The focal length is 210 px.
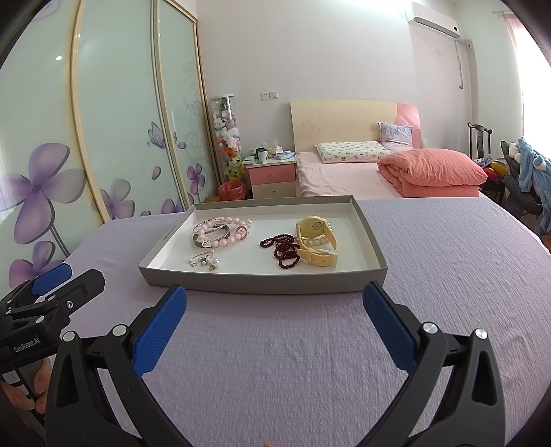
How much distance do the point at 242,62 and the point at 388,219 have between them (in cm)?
223.4

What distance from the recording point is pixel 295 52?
165.6 centimetres

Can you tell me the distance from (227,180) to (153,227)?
1833 mm

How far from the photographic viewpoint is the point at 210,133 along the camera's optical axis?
6.978 feet

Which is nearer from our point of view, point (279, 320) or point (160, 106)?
point (279, 320)

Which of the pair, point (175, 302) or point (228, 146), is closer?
point (175, 302)

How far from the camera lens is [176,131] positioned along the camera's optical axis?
1.433 m

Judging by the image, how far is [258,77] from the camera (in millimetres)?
1815

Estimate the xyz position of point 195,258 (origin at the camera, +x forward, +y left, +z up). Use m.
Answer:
(0.319, 0.126, -0.056)

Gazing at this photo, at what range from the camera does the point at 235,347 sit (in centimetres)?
18.4

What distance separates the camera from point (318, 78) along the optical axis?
179.2cm

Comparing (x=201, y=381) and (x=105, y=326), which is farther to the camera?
(x=105, y=326)

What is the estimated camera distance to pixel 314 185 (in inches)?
53.52

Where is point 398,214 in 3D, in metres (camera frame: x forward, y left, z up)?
(0.370, -0.246, 0.018)

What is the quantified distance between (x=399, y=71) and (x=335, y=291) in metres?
2.637

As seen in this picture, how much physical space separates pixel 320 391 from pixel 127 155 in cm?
128.2

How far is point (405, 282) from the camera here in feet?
0.739

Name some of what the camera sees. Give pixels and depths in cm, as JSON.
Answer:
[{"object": "lilac-covered table", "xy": [447, 261], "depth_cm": 23.5}]
